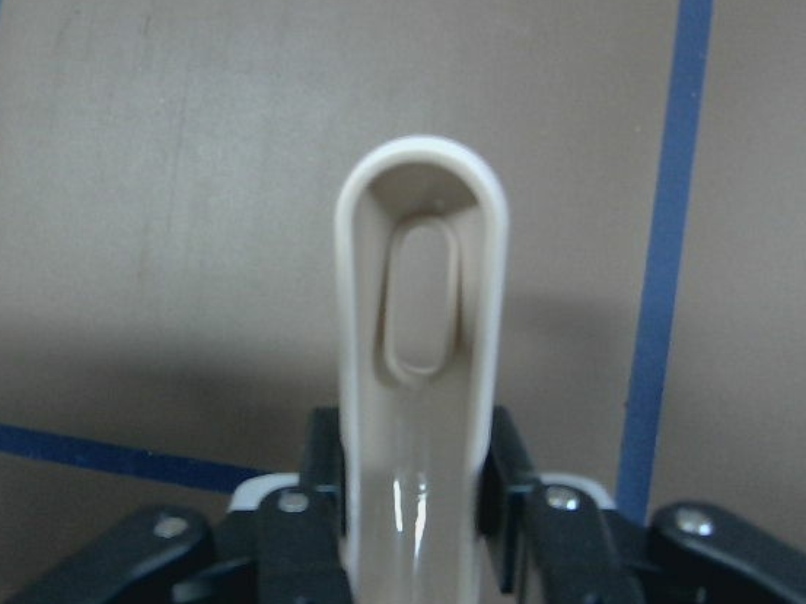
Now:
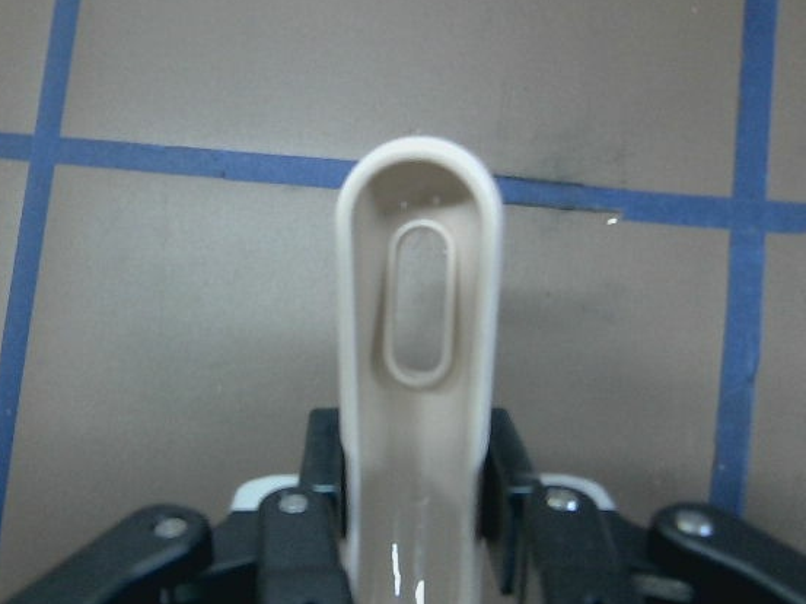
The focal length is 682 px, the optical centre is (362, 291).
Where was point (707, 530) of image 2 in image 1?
on the gripper
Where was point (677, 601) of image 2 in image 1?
on the gripper
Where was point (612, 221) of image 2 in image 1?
out of view
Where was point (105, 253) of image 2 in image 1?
out of view
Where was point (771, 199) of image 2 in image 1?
out of view
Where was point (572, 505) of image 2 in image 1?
on the gripper
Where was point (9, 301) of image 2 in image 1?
out of view
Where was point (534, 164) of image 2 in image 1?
out of view
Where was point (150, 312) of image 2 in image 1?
out of view
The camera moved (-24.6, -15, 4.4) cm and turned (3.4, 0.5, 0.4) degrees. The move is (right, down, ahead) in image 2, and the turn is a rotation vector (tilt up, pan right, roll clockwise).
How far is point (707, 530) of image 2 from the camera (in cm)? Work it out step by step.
In image 1: it moves with the camera, so can't triangulate
Depth ≈ 10.1 cm
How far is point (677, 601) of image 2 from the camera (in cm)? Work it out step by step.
In image 1: it moves with the camera, so can't triangulate
Depth ≈ 10.0 cm
